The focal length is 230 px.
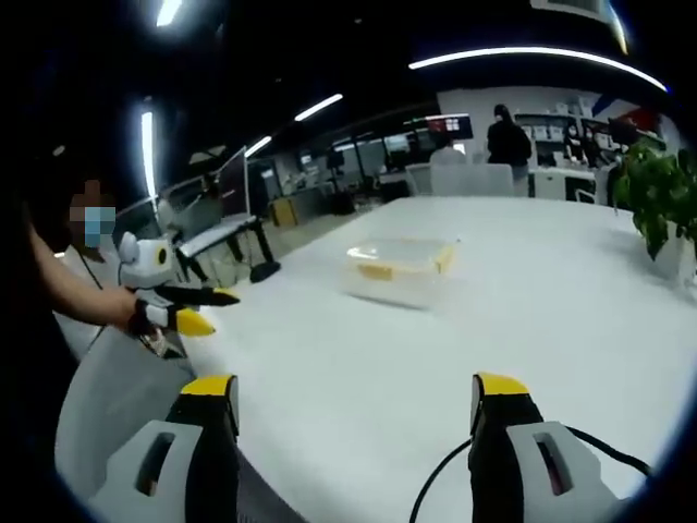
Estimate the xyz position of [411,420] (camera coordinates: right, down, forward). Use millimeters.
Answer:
(58, 147, 185)

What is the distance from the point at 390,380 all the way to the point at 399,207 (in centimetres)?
93.6

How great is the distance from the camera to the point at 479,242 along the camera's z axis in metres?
0.505

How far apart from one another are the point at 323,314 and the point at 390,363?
164 millimetres

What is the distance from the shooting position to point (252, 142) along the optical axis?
185.70 inches

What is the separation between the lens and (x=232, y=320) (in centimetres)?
43.4

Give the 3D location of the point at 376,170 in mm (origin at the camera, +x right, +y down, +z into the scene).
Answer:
(548, -2165, 4783)

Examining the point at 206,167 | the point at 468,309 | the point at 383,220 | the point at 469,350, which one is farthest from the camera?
the point at 206,167

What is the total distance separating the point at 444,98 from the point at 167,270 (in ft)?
18.532

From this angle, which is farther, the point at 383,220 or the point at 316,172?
the point at 316,172

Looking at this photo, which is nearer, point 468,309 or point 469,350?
point 469,350

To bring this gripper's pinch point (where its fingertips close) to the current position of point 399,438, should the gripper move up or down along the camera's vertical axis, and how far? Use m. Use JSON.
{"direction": "down", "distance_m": 0.102}

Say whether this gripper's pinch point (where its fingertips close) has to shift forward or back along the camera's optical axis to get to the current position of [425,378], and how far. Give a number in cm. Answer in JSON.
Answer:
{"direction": "forward", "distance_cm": 9.9}

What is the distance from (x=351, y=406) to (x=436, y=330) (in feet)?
0.494

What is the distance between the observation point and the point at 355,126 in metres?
4.512

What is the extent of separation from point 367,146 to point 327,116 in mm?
1245

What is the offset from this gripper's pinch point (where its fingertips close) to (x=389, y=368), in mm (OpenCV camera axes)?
(33, 63, 125)

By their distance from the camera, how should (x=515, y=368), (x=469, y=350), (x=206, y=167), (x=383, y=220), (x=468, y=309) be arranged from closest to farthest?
1. (x=515, y=368)
2. (x=469, y=350)
3. (x=468, y=309)
4. (x=383, y=220)
5. (x=206, y=167)

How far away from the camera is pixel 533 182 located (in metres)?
1.942

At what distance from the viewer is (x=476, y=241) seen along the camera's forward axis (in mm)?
514

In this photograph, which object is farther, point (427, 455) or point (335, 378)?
point (335, 378)

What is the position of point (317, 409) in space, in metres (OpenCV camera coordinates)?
(-0.037, 0.155, 0.220)

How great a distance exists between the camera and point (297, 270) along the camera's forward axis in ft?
1.987

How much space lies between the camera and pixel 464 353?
0.240 m

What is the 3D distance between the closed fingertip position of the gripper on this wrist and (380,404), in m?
0.122

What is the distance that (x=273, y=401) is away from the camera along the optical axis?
0.236m

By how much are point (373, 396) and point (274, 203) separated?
527.7cm
